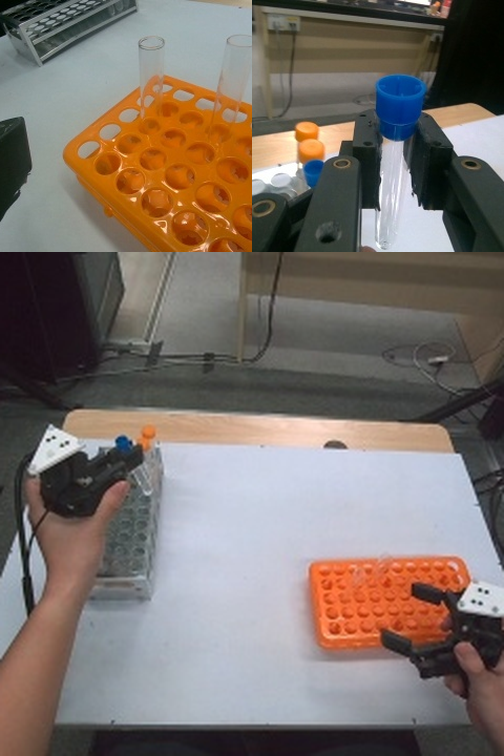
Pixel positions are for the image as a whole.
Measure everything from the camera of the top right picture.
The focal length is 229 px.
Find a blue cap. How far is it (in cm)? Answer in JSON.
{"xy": [400, 105], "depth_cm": 8.3}
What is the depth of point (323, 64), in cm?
153.1
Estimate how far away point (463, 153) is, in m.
0.436
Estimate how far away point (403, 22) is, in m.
1.505
